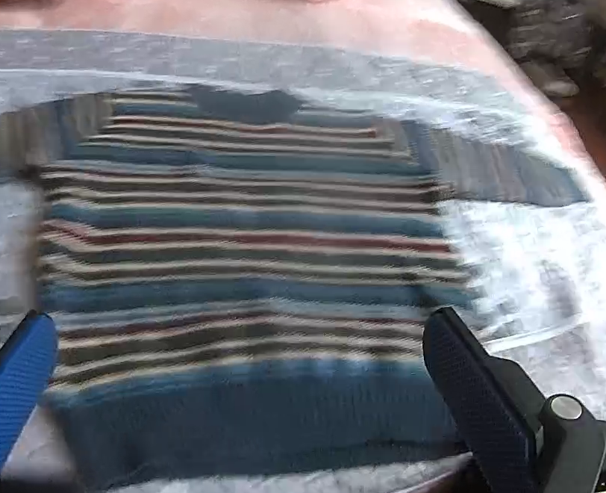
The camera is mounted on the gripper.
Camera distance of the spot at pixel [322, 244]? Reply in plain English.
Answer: The spot at pixel [322, 244] is at a depth of 21.8 in.
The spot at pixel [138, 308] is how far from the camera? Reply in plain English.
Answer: Relative to the camera, the spot at pixel [138, 308] sits at a depth of 17.4 in.
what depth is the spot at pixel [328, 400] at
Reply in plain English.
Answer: The z-distance from the camera to the spot at pixel [328, 400] is 17.0 in.
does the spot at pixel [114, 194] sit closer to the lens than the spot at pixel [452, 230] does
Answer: Yes
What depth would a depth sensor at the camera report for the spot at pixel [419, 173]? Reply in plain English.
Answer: The depth of the spot at pixel [419, 173] is 26.4 in.
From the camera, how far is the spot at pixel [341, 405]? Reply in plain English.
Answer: The distance between the lens and the spot at pixel [341, 405] is 17.0 in.
